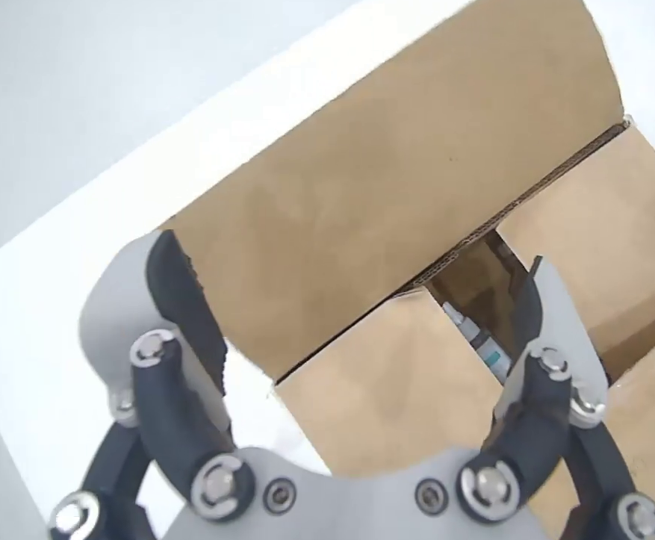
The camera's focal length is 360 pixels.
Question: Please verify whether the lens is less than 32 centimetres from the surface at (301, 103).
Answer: No

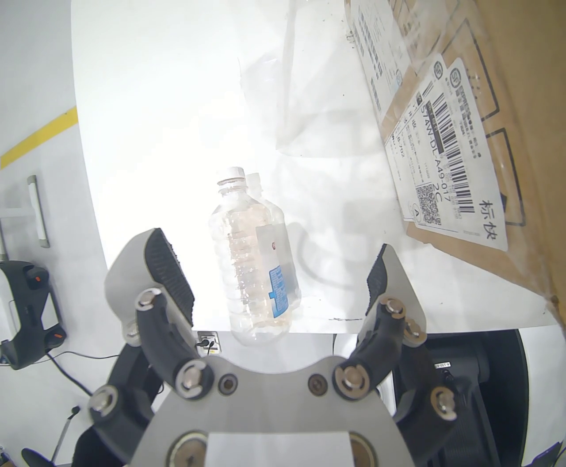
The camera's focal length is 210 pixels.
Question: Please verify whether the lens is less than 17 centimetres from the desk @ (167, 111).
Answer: No

